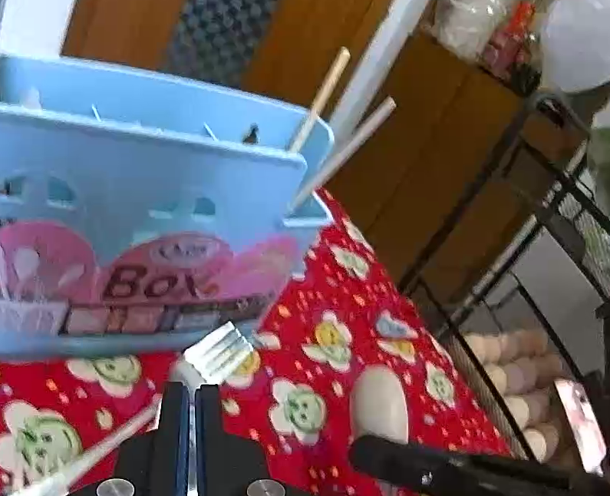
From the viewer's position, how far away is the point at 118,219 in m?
0.173

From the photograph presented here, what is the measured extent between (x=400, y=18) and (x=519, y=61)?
0.490m

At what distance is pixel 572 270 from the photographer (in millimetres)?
668

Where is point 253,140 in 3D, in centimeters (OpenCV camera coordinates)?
(-2.8, -6.0, 26.3)

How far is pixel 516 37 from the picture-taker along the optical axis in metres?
0.975

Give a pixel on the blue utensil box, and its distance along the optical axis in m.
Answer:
[130,201], 0.170 m

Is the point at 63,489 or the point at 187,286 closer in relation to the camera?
the point at 63,489

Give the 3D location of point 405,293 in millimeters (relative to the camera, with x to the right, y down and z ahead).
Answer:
(129, 56, 593)

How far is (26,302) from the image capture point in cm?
17.7

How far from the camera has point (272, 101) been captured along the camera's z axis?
254 millimetres

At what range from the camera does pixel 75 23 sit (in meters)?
1.117

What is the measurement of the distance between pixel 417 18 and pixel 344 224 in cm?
106.8

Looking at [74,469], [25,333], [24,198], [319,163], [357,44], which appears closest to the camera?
[24,198]

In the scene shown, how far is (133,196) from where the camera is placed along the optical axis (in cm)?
17.0

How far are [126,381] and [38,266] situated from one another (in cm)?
7.7

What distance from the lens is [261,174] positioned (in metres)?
0.196

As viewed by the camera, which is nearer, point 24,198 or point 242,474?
point 242,474

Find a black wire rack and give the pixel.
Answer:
(590,224)

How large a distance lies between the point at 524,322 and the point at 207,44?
1.111 metres
